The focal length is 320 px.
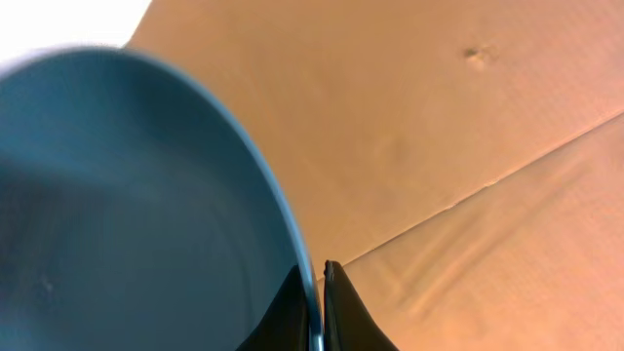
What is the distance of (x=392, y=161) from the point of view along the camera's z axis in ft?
1.140

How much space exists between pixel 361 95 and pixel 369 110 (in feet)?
0.061

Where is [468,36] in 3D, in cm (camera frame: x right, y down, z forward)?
(14.9, -12.9, 29.3)

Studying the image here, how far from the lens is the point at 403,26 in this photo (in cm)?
30.7

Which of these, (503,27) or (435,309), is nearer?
(503,27)

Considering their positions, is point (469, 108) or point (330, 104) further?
point (330, 104)

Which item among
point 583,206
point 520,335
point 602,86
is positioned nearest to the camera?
point 602,86

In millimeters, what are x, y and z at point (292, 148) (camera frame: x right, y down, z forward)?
(-21, -31, 381)

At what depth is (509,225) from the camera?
33.0 centimetres

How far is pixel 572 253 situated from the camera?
0.320m

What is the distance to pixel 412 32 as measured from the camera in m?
0.305

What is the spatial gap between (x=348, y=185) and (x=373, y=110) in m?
0.091

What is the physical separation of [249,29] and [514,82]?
0.907ft

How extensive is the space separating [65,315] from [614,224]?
0.437m

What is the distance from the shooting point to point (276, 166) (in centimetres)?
39.4

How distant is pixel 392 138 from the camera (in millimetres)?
340

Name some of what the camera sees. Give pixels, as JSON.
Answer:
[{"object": "large dark blue bowl", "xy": [147, 214]}]

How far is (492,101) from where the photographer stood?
11.91 inches
